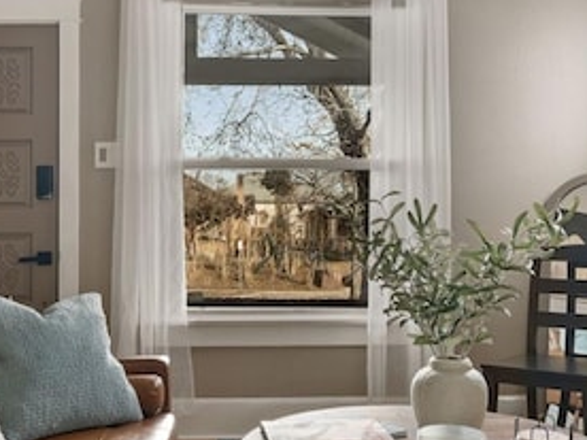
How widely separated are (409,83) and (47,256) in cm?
194

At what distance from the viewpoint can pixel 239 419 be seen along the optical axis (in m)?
3.81

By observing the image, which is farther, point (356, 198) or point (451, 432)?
point (356, 198)

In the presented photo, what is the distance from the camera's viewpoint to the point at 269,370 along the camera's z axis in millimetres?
3855

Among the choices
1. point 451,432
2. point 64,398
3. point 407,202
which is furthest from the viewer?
point 407,202

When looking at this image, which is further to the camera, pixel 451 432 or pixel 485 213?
pixel 485 213

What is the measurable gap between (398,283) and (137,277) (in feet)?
6.66

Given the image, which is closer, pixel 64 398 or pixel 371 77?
pixel 64 398

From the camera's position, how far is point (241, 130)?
393 centimetres

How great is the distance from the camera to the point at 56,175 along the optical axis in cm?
380

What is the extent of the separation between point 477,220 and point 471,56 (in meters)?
0.81

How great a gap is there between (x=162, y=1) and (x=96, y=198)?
39.1 inches

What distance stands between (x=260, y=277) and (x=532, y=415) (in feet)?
4.71

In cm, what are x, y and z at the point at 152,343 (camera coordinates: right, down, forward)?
(-67, 59, 362)

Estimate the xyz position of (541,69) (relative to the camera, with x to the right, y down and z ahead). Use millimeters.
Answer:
(1213, -732, 4022)

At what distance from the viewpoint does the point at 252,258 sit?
3.91 metres

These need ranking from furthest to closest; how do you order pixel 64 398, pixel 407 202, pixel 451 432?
1. pixel 407 202
2. pixel 64 398
3. pixel 451 432

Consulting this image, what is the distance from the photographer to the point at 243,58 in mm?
3958

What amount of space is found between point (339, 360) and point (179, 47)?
1.71 m

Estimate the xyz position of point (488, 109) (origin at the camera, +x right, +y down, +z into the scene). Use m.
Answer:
(0.95, -0.54, 4.00)

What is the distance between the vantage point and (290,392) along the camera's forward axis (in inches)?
152

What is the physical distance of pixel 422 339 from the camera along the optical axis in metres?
1.83

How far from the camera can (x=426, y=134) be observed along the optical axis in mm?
3824
